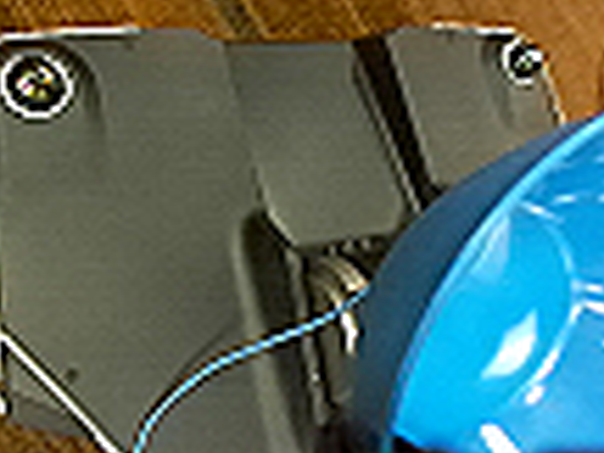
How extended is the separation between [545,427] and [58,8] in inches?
30.11

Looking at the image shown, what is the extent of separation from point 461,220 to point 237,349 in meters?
0.313

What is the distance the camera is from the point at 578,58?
3.632 ft

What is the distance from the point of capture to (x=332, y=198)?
522mm

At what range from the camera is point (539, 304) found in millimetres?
183

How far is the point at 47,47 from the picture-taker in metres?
0.409

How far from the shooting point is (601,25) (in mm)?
1109

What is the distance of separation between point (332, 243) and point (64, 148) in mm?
256

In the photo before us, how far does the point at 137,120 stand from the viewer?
1.407 ft

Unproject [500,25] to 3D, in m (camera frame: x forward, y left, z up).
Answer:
(1.055, -0.400, 0.409)

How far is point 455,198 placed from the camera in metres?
0.131

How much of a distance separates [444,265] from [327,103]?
1.514ft

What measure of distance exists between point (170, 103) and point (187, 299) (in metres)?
0.174

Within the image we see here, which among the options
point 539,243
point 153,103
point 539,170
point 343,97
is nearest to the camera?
point 539,170

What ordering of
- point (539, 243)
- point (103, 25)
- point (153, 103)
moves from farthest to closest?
point (103, 25) → point (153, 103) → point (539, 243)

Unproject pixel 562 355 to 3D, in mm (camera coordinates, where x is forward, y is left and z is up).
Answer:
(186, -91, -45)

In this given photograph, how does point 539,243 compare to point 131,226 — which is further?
point 131,226

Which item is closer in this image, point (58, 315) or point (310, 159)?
point (58, 315)

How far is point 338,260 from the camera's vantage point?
46.6 cm

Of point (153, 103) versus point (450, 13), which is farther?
point (450, 13)

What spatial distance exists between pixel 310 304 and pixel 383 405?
306mm

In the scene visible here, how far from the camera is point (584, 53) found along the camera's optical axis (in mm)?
1108

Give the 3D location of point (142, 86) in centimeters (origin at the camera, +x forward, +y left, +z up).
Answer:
(43.7, 14.0, 12.3)
